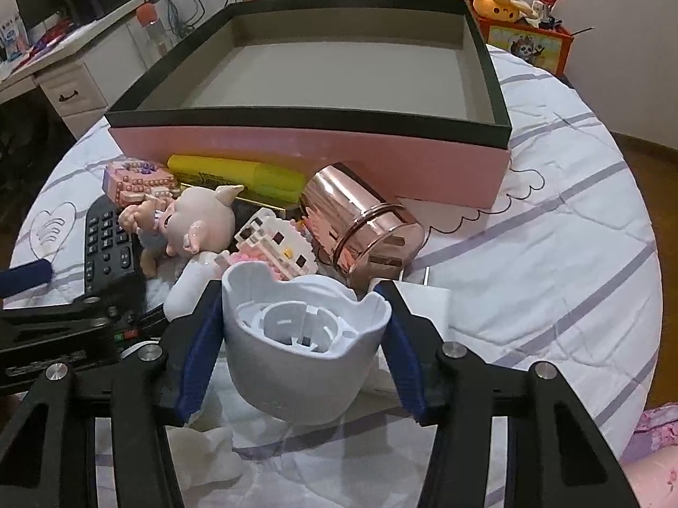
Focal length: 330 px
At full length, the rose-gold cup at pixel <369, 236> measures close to 6 cm.
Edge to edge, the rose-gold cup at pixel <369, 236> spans 4 cm.
